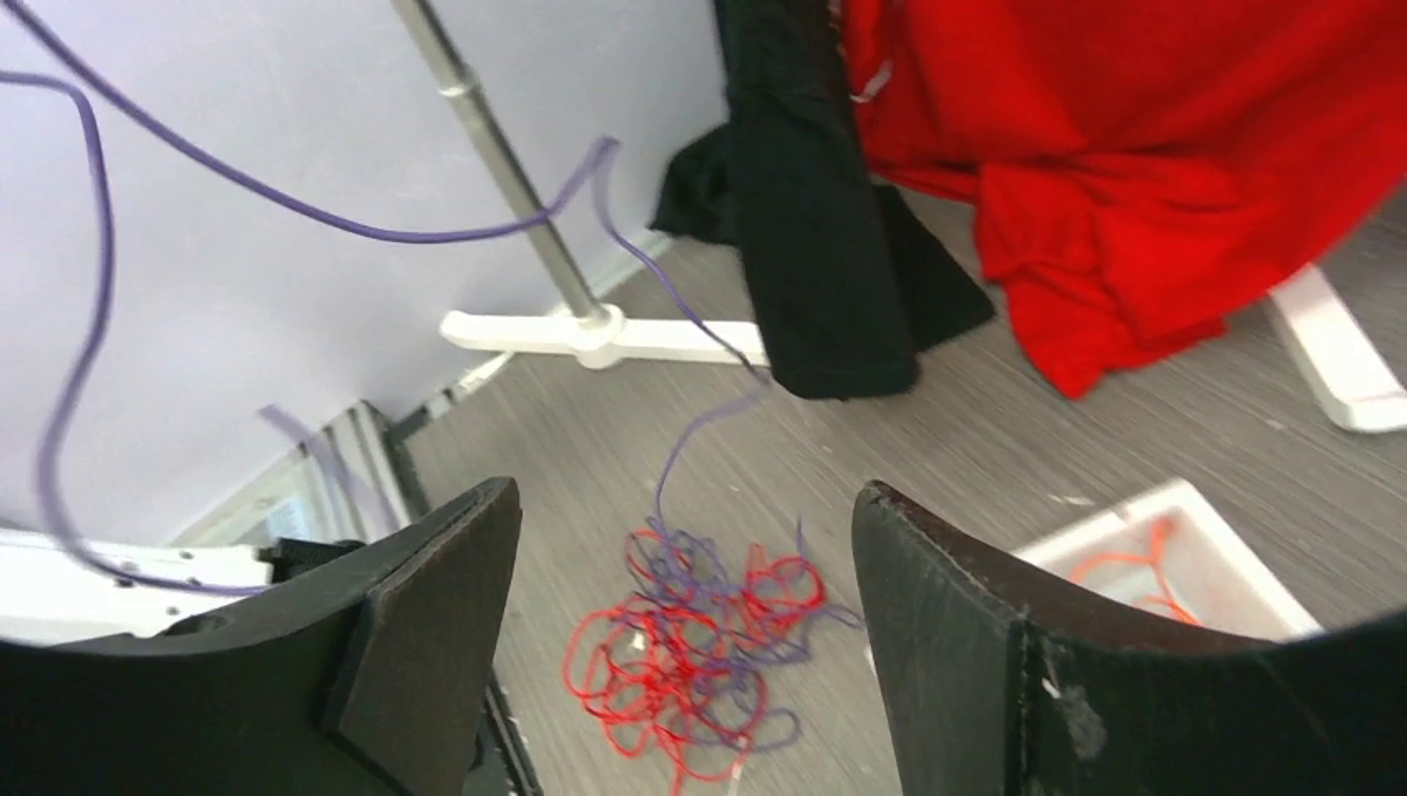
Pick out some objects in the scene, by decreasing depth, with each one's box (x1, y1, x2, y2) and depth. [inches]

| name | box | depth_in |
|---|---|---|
| purple string | [259, 405, 398, 531] | 27.8 |
| purple string | [0, 0, 863, 753] | 20.0 |
| red cloth | [841, 0, 1407, 398] | 20.0 |
| red string | [562, 529, 826, 796] | 18.6 |
| orange string | [1069, 517, 1201, 627] | 14.4 |
| black cloth | [652, 0, 994, 400] | 13.9 |
| white box | [1014, 479, 1322, 640] | 13.7 |

